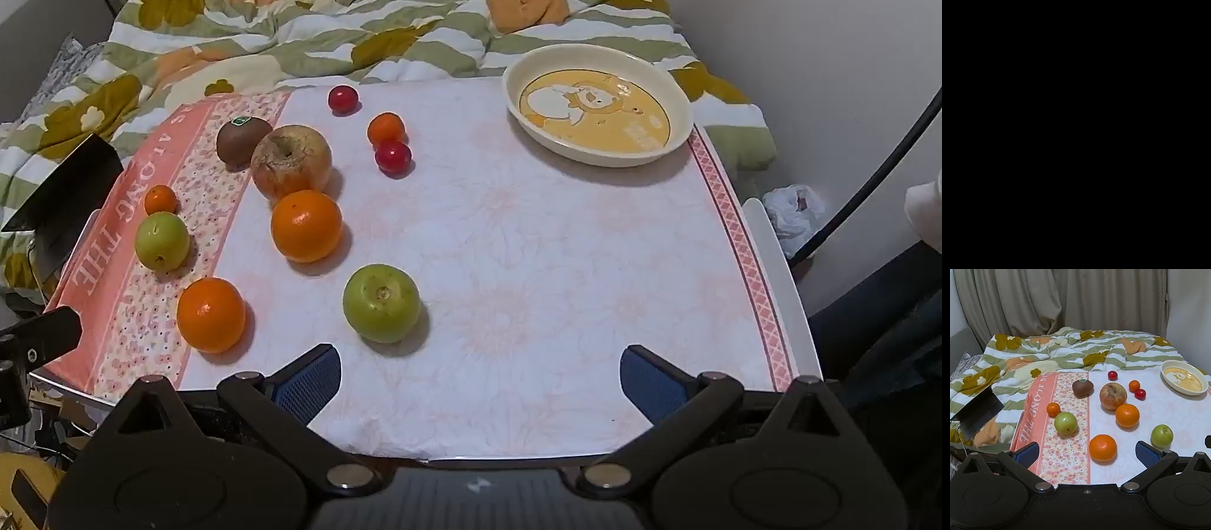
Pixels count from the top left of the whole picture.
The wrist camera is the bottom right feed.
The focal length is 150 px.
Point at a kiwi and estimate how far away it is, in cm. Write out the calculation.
Location: (1083, 388)
Endpoints: (1073, 391), (1093, 385)
Span in pixels = √((1093 - 1073)² + (391 - 385)²) = 21 px
Real span ≈ 6.2 cm
Depth = focal length · real span / span in pixels = 150 · 6.2 / 21 = 44.3 cm
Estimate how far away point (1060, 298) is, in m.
1.138
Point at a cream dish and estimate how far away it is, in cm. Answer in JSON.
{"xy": [1184, 377], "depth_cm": 47.7}
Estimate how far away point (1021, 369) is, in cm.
85.1
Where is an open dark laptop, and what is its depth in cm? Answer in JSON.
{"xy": [977, 412], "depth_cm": 69.0}
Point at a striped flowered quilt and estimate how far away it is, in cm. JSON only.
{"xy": [1052, 353], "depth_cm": 102.6}
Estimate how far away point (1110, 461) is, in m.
0.302
